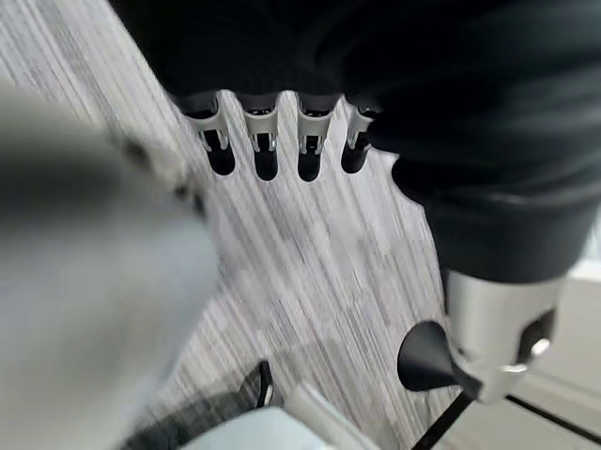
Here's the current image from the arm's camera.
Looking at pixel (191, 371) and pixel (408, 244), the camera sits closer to pixel (191, 371).
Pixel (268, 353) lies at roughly 760 mm from the camera.
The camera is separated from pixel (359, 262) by 882 mm.
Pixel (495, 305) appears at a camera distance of 71 mm.
